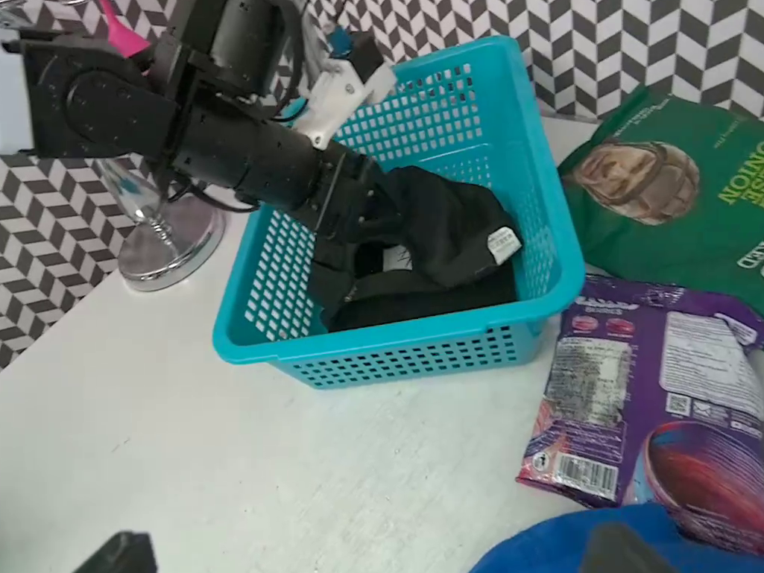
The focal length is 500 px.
Q: remaining end effector advance to the purple packet? Answer in millimetres.
A: 167
Q: Relative to the gripper, is the purple packet on the left?
A: No.
